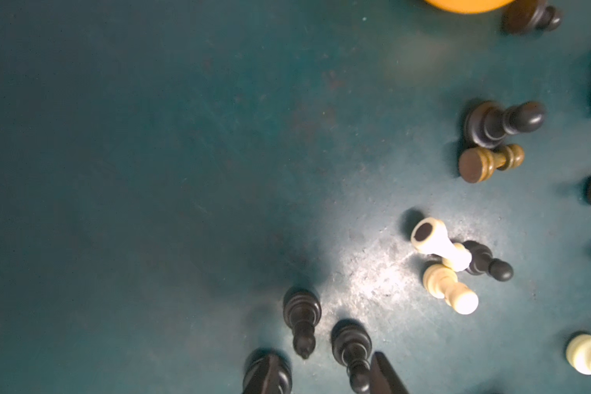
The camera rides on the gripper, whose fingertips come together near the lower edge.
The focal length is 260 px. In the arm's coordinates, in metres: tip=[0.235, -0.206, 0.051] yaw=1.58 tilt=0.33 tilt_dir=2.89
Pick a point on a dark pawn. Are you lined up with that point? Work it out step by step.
Dark pawn: pixel (485, 264)
Going straight down, the gripper lands at: (317, 325)
Error right in the picture ≈ 0.082 m
Error up in the picture ≈ 0.027 m
Picture right, in the arm's axes = (cos(yaw), sin(yaw)) = (cos(1.58), sin(1.58)) = (-0.009, 1.000)
Picture up, in the arm's axes = (-sin(yaw), cos(yaw)) = (-1.000, -0.009)
Move = error right * picture right + error up * picture up = 0.082 * (-0.009, 1.000) + 0.027 * (-1.000, -0.009) = (-0.028, 0.082) m
Goal = tip + move = (0.235, -0.206) + (-0.028, 0.082) = (0.207, -0.124) m
Distance to move = sqrt((-0.028)^2 + 0.082^2) = 0.087 m
Lined up (within 0.02 m)? 0.087 >= 0.02, so no
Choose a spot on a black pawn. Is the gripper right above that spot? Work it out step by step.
Black pawn: pixel (301, 307)
Going straight down, the gripper lands at: (317, 325)
Error right in the picture ≈ -0.008 m
Error up in the picture ≈ 0.010 m
Picture right, in the arm's axes = (cos(yaw), sin(yaw)) = (cos(1.58), sin(1.58)) = (-0.009, 1.000)
Picture up, in the arm's axes = (-sin(yaw), cos(yaw)) = (-1.000, -0.009)
Move = error right * picture right + error up * picture up = -0.008 * (-0.009, 1.000) + 0.010 * (-1.000, -0.009) = (-0.010, -0.008) m
Goal = tip + move = (0.235, -0.206) + (-0.010, -0.008) = (0.225, -0.214) m
Distance to move = sqrt((-0.010)^2 + (-0.008)^2) = 0.013 m
Lined up (within 0.02 m)? 0.013 < 0.02, so yes
